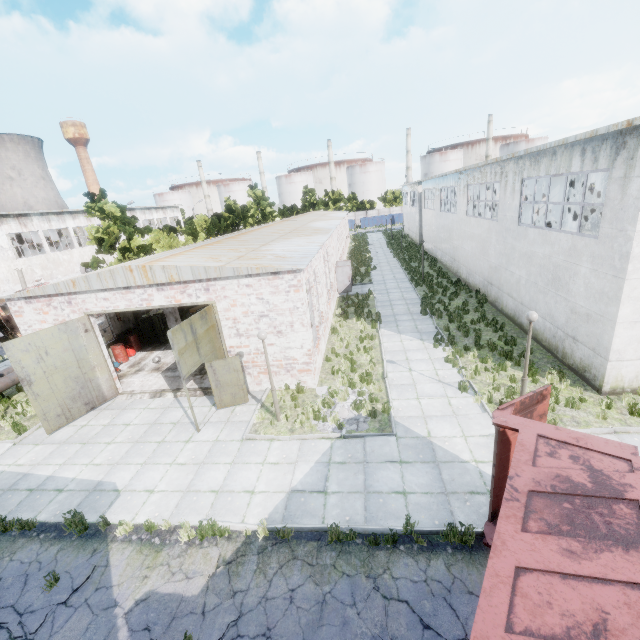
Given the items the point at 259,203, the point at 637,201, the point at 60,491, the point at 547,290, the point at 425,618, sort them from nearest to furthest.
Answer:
the point at 425,618 < the point at 637,201 < the point at 60,491 < the point at 547,290 < the point at 259,203

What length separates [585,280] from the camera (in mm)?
10922

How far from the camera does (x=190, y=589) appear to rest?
6.57m

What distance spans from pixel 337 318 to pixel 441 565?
46.8ft

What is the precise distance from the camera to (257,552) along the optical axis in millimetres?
7133

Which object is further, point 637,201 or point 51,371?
point 51,371

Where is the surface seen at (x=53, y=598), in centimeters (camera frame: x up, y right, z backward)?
(-585, -560, -673)

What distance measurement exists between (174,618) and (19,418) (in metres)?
12.8

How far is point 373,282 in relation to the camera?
2798cm

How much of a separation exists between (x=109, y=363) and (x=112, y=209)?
643 inches

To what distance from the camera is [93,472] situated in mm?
10141

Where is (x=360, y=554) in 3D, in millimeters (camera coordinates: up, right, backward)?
(-4967, 858, -6777)

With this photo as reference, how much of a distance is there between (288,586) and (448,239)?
27607 mm

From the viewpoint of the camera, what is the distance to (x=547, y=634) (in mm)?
2959

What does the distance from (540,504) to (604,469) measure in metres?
1.24

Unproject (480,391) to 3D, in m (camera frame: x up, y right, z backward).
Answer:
(-2.59, 5.82, -11.60)

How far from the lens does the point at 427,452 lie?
30.3 ft

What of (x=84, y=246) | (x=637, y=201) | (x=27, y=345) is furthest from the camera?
(x=84, y=246)

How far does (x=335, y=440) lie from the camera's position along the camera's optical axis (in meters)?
10.2

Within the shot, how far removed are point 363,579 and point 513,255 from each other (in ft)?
51.1

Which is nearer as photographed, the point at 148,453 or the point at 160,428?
the point at 148,453

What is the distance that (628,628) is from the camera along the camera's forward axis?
9.61 feet

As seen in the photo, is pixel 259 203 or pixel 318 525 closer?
pixel 318 525
